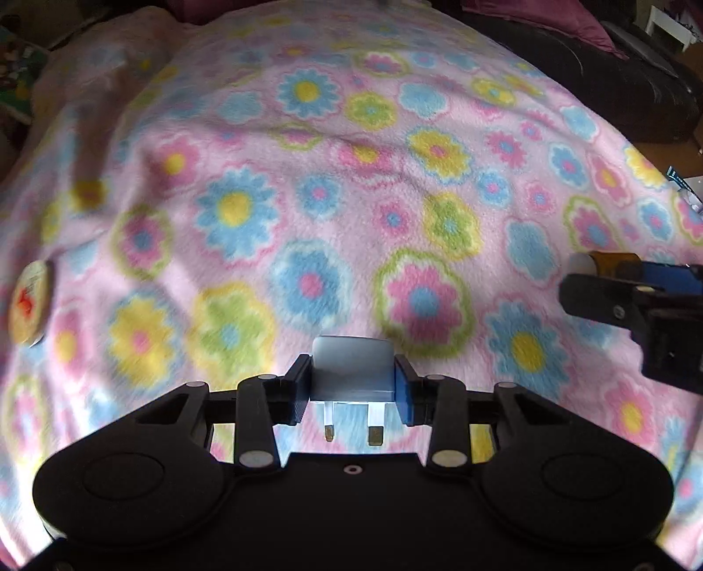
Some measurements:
Depth estimate for the surface at column 154, row 77, please. Report lengths in metres. Round it.
0.36
Depth estimate for the surface at column 581, row 286, please. Report lengths in metres. Round it.
0.10
Depth estimate for the surface at column 135, row 111, please. Report lengths in metres. Round it.
0.29
Depth estimate for the surface at column 218, row 308, please. Report lengths in metres. Round it.
0.20
Depth estimate for the surface at column 378, row 318, please. Report lengths in metres. Round it.
0.21
